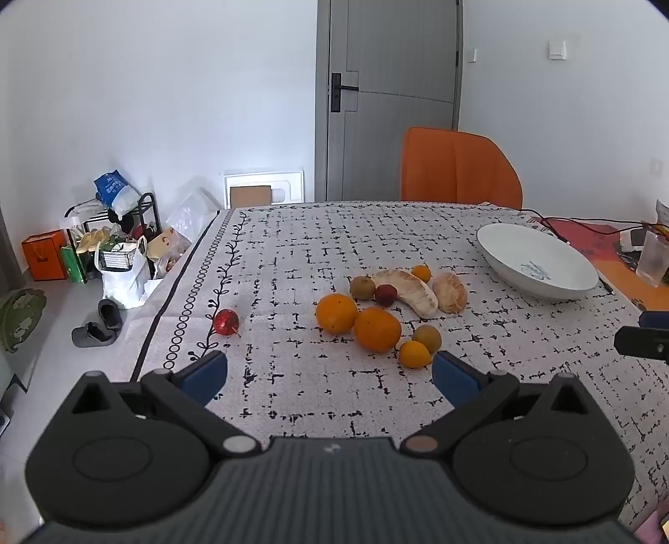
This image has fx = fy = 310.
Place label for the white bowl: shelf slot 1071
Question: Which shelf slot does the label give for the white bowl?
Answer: Slot 1071

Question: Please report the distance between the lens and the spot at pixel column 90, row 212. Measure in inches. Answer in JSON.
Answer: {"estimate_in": 58.4}

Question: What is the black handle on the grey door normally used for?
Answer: It is used to open and close the door.

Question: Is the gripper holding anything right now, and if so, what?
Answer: No, it's holding nothing.

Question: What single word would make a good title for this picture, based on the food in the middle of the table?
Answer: Fruit

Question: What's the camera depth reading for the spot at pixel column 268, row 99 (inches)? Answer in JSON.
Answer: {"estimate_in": 59.7}

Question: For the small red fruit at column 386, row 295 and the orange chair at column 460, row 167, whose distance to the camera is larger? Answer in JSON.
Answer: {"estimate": "orange chair"}

